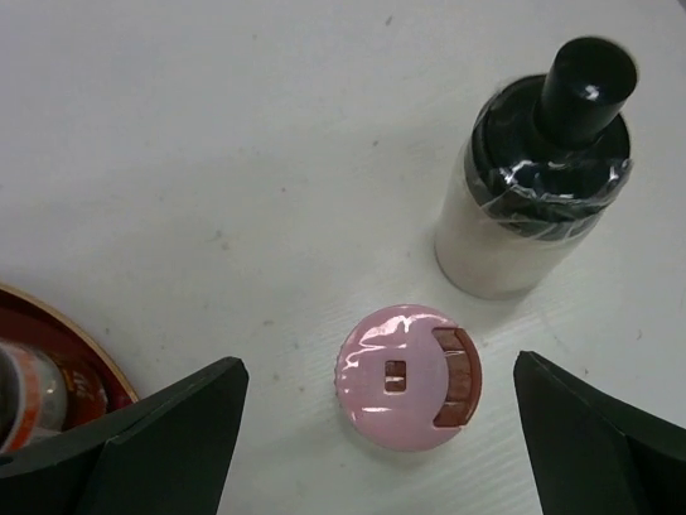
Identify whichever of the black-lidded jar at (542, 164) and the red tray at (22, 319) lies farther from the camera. The red tray.
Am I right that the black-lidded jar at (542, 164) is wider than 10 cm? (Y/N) N.
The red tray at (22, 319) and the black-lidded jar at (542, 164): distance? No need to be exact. 11 in.
